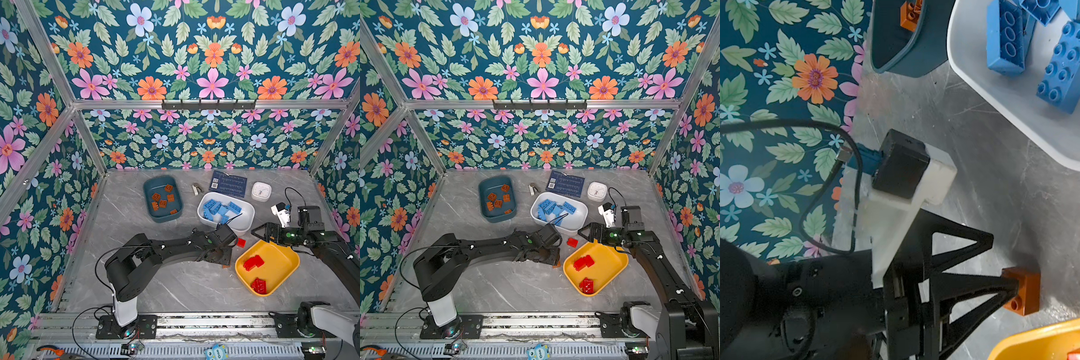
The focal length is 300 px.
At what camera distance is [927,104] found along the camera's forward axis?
0.467 metres

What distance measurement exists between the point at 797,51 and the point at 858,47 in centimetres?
13.1

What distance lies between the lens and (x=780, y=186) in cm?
84.9

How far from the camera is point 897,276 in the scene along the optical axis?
0.772 ft

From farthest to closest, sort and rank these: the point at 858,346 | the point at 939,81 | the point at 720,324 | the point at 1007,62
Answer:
the point at 939,81, the point at 1007,62, the point at 720,324, the point at 858,346

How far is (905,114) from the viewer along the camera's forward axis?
53.6cm

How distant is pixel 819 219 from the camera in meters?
0.891

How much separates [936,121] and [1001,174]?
0.161m

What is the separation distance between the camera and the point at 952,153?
393 millimetres

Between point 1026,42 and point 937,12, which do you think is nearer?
point 1026,42

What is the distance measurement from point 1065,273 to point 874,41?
425mm

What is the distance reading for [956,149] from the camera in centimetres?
38.8

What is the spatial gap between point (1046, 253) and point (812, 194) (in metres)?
0.712

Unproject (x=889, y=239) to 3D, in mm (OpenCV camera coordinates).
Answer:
(-4, 36, 209)

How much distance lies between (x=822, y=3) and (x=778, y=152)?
339mm

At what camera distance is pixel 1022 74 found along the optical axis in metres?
0.274

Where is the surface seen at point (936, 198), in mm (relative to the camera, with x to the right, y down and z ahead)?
(25, 11, 201)

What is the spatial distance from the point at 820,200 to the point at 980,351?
2.101 ft

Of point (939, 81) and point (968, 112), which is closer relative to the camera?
point (968, 112)

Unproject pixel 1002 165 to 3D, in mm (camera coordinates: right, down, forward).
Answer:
(105, -14, 304)

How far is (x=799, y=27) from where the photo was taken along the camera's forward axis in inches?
31.12

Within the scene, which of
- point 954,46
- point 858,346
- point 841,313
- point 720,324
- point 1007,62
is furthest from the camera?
point 954,46

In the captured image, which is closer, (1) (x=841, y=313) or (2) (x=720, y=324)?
(2) (x=720, y=324)
